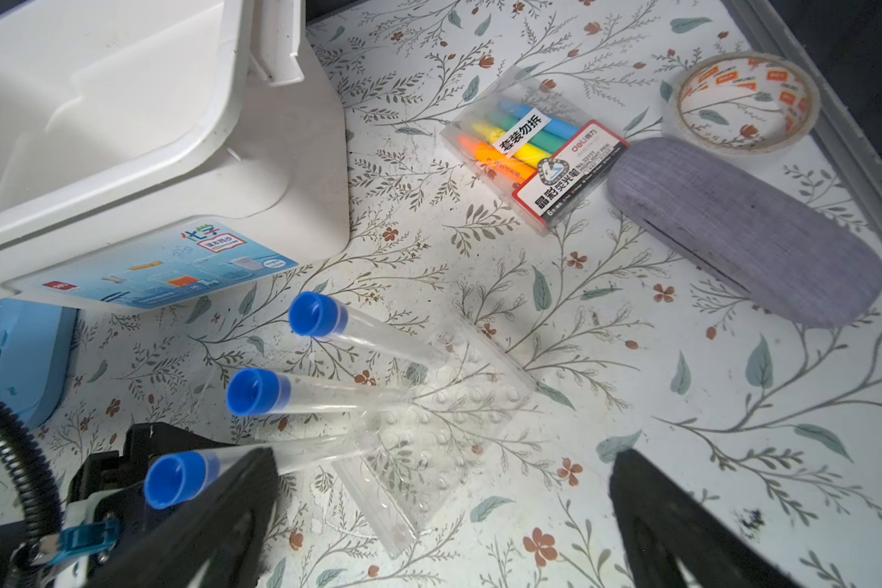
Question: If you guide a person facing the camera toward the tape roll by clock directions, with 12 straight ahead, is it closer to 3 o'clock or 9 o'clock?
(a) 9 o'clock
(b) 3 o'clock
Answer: a

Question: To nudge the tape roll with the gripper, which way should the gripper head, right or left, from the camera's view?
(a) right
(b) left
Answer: a

